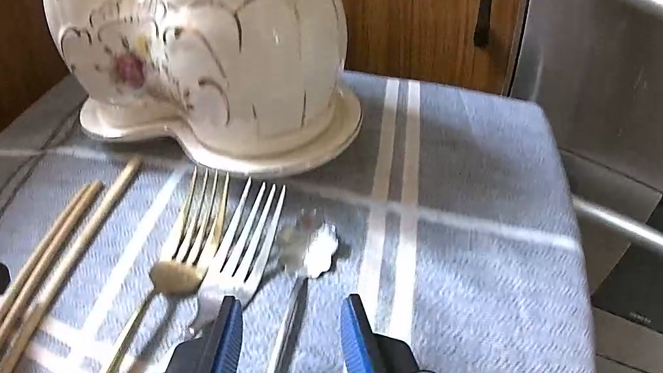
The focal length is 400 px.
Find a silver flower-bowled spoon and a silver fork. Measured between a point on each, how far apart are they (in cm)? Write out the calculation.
Silver flower-bowled spoon: at (313, 247), depth ≈ 17.7 cm
Silver fork: at (254, 221), depth ≈ 18.9 cm
Offset across the image ≈ 2.9 cm
Depth offset = 18.9 - 17.7 = 1.2 cm
Distance = sqrt(offset across the image^2 + depth offset^2) = sqrt(2.9^2 + 1.2^2) = 3.1 cm
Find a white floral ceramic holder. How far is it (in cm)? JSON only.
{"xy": [215, 45], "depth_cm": 14.1}
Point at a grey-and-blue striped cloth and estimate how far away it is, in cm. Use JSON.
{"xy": [456, 241], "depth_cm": 17.1}
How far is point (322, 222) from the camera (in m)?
0.186
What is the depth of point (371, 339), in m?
0.095
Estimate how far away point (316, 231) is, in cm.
18.3
